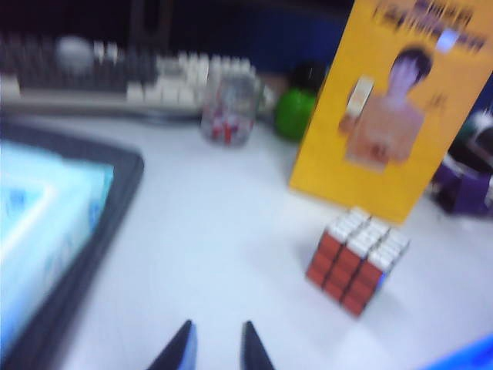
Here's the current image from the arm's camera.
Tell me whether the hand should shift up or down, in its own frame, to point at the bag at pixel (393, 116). down
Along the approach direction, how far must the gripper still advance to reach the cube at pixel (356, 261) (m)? approximately 0.15 m
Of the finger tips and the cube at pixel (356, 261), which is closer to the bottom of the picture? the finger tips
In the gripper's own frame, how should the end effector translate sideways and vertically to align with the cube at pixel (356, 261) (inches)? right: 4 in; down: 4 in
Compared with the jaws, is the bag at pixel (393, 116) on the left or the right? right
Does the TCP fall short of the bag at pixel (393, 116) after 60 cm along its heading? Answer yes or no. no
